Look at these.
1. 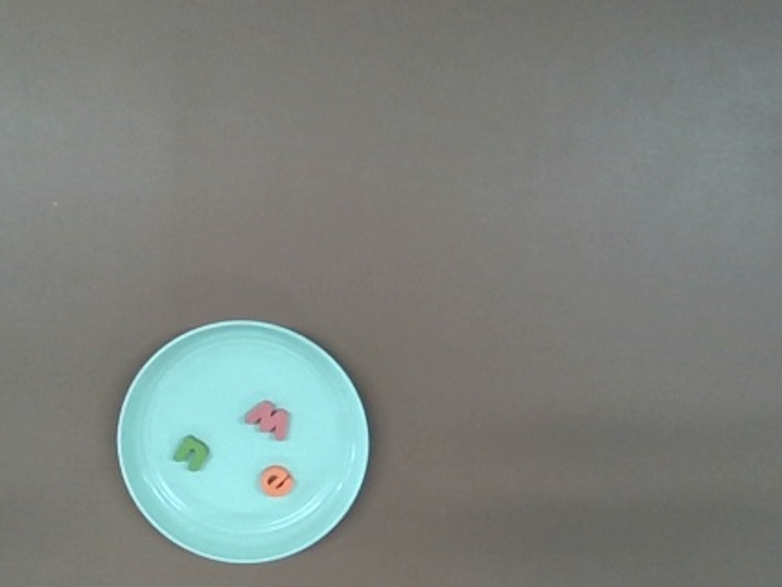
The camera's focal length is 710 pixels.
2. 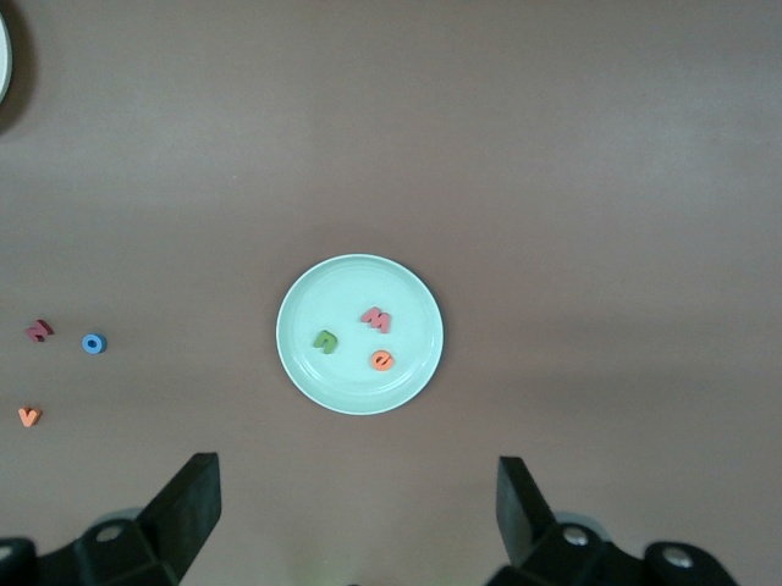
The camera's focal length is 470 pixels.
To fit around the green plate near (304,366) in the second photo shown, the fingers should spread 200 millimeters.
